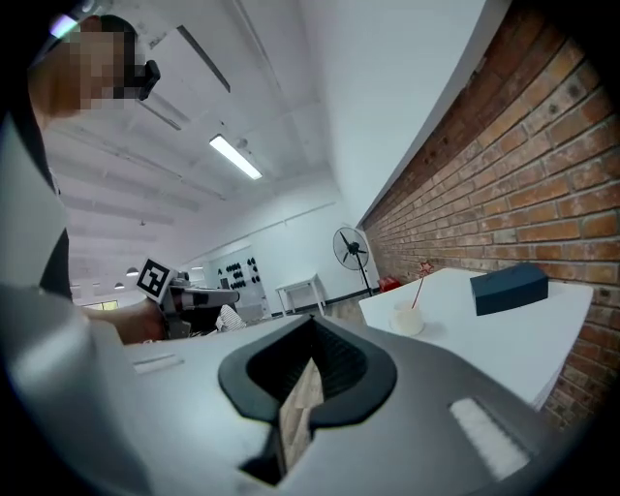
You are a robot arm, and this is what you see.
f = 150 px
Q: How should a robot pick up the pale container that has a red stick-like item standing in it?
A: Grip it gently around its sides and keep it upright so the item inside doesn't fall out.
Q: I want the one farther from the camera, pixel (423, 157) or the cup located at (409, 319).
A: Pixel (423, 157)
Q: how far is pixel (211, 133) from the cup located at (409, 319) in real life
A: 2.99 metres
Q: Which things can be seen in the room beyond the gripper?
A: In view are a person, white tables, a standing fan, a dark box, a pale container with a red item in it, a brick wall and ceiling lights.
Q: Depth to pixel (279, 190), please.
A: 3.42 metres
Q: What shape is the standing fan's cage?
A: The fan's cage is round.
